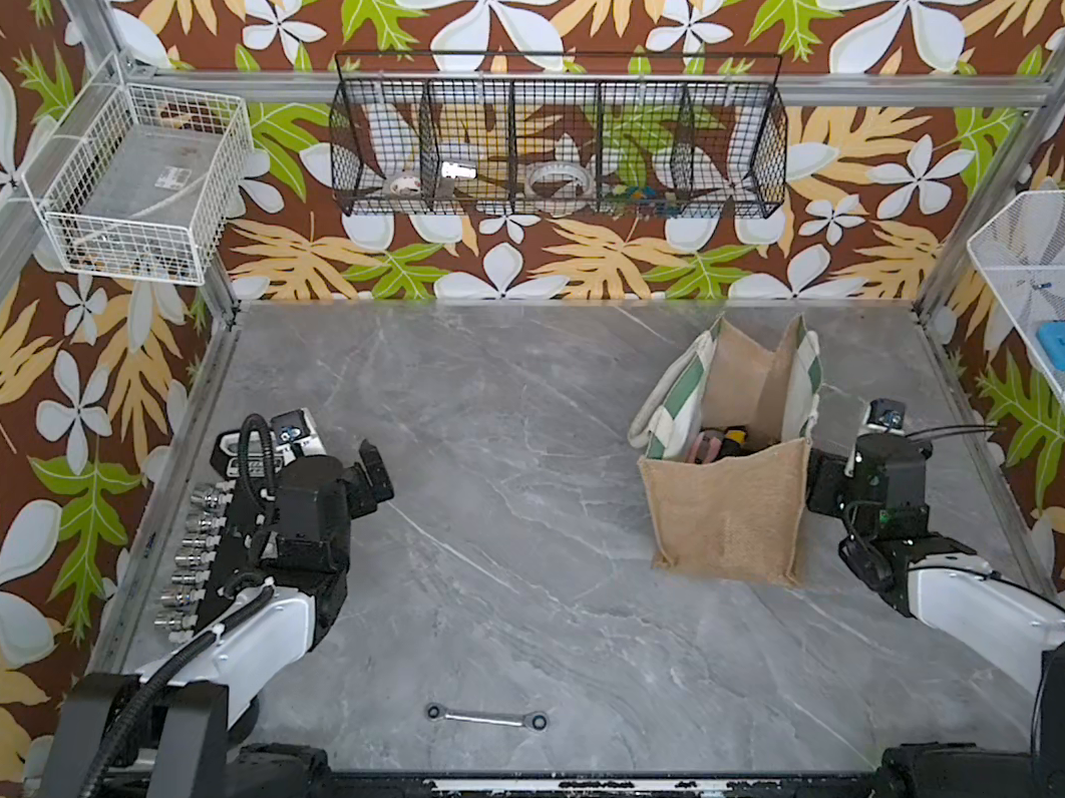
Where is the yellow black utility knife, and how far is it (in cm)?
(733, 441), 101.9 cm
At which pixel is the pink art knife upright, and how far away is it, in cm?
(707, 448), 99.7 cm
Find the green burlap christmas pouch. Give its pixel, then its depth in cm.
(744, 520), 86.8 cm
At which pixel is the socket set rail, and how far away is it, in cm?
(182, 601), 89.1 cm
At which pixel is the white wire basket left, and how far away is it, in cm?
(142, 181), 86.6 cm
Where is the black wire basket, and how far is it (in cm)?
(515, 132), 98.1 cm
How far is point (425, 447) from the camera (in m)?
1.06
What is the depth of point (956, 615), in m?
0.59
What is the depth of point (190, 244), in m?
0.78
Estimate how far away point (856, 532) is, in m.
0.72
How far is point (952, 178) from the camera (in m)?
1.08
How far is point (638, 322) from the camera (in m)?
1.20
